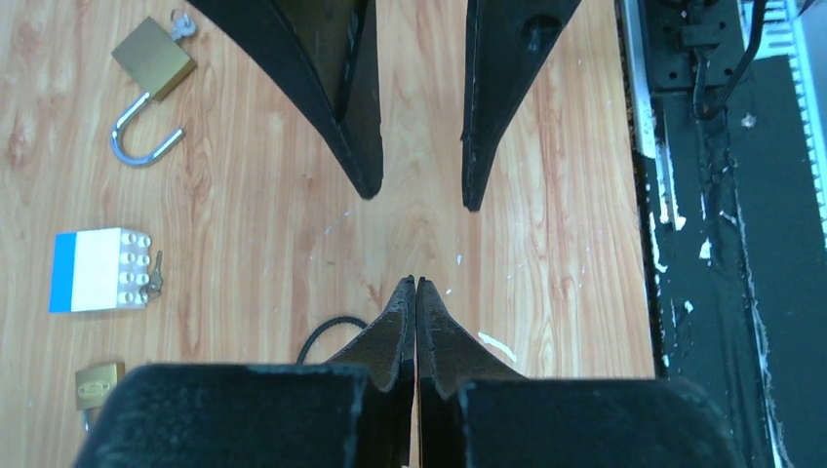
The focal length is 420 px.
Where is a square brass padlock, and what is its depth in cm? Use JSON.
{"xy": [150, 56], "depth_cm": 38.0}
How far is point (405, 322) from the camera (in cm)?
10.1
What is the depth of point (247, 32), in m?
0.090
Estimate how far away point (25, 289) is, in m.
0.370
